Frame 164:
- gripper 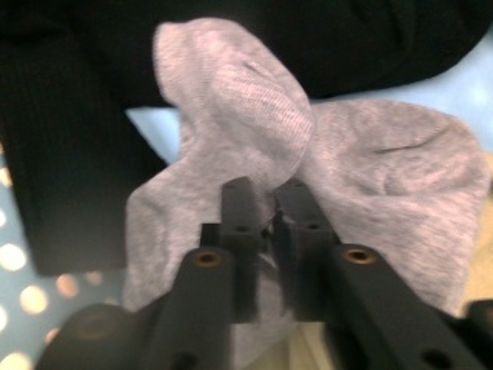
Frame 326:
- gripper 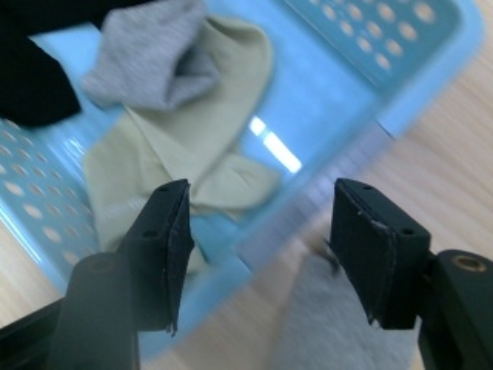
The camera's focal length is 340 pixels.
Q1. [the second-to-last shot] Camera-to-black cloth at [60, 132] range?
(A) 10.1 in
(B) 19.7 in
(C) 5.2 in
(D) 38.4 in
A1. C

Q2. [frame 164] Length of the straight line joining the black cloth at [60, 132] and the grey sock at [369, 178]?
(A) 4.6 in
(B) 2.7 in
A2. A

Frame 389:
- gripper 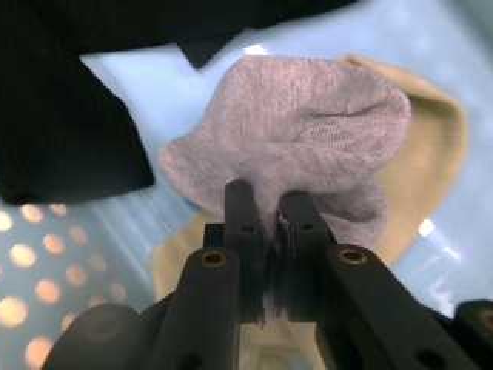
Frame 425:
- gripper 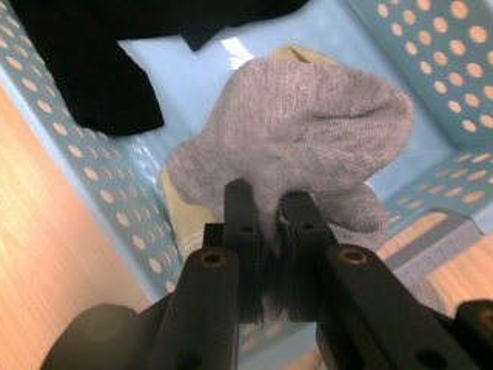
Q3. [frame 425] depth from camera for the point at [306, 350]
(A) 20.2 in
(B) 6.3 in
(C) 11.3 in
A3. B

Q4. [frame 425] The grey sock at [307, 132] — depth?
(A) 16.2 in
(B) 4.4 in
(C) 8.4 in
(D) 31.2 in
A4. B

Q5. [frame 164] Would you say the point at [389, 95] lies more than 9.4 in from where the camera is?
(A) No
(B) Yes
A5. A

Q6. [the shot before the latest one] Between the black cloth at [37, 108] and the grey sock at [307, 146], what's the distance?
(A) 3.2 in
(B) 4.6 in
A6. B

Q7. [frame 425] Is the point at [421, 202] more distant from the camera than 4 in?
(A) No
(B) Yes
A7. B

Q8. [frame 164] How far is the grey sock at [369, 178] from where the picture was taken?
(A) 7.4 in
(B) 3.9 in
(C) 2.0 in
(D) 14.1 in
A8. B

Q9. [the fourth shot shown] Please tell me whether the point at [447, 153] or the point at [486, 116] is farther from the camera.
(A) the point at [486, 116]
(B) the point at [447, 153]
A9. B

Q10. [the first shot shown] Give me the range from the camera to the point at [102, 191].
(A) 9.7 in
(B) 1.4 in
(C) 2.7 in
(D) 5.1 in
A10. D

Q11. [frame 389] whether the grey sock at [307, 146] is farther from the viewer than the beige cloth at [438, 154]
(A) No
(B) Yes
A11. A

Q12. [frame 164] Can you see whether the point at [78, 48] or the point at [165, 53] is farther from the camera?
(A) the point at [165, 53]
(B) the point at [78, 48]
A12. B

